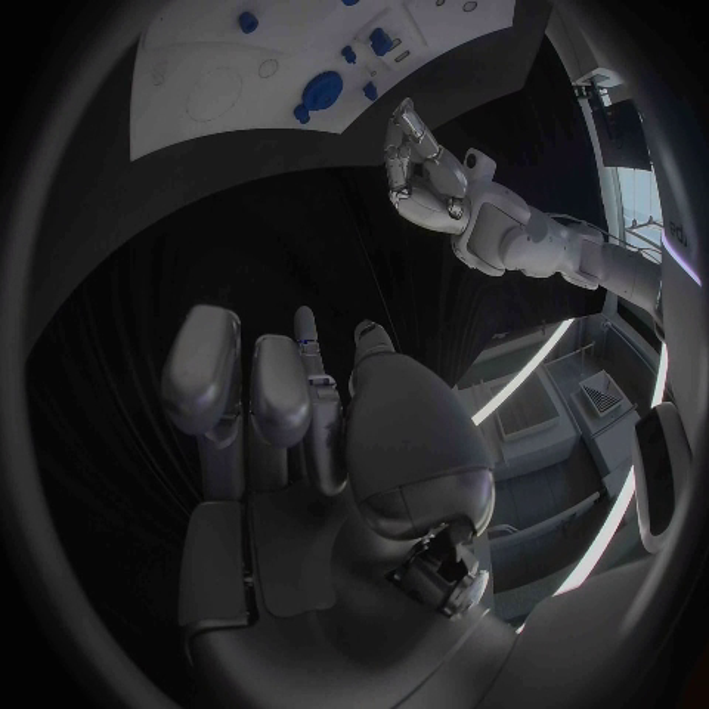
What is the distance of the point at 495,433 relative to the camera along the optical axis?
5.970 ft

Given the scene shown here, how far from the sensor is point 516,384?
4.295 feet
